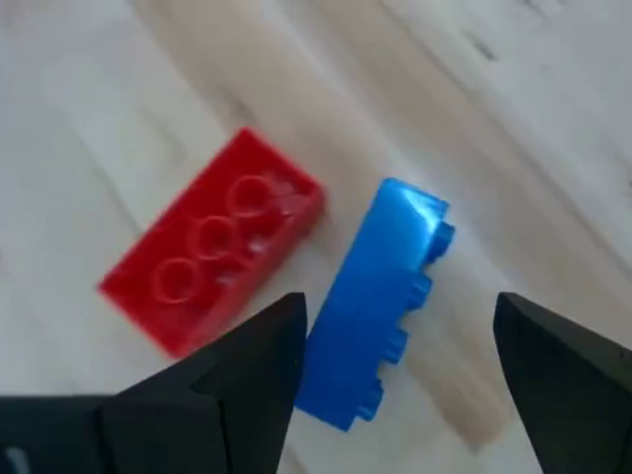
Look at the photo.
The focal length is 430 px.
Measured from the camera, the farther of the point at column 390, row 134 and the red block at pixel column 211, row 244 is the point at column 390, row 134.
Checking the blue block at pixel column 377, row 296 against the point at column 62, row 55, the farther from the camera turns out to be the point at column 62, row 55.
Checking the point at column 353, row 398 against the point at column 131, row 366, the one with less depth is the point at column 353, row 398.
